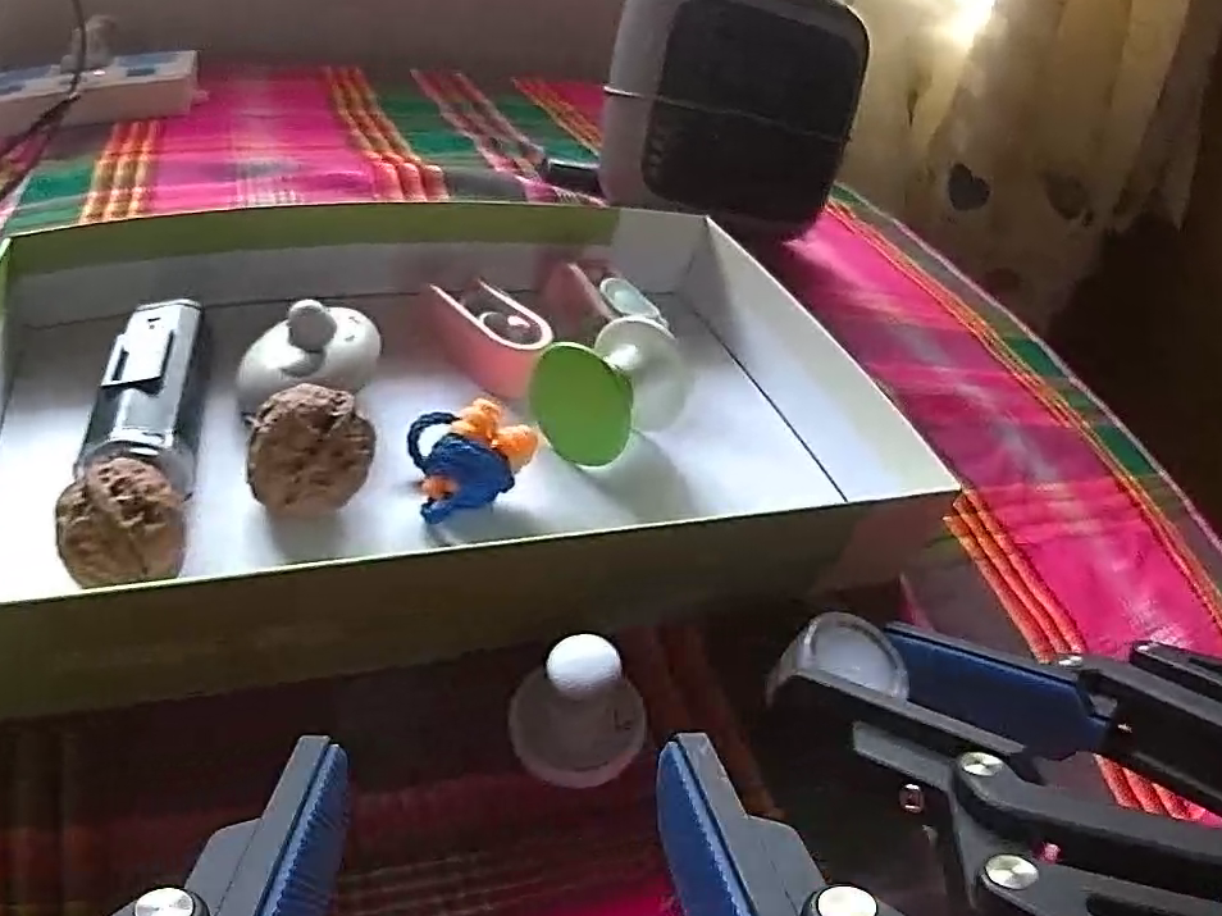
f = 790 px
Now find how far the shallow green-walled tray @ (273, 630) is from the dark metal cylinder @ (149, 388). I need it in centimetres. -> I'd say 7.5 cm.
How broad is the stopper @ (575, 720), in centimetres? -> The stopper @ (575, 720): about 2.5 cm.
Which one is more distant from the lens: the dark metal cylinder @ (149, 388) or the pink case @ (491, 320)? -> The pink case lies farther out.
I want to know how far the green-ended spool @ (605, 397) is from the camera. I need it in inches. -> It's about 7.5 in away.
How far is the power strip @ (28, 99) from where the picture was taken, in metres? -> 0.326 m, roughly.
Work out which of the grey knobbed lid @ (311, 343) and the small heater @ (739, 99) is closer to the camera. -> I'd say the grey knobbed lid.
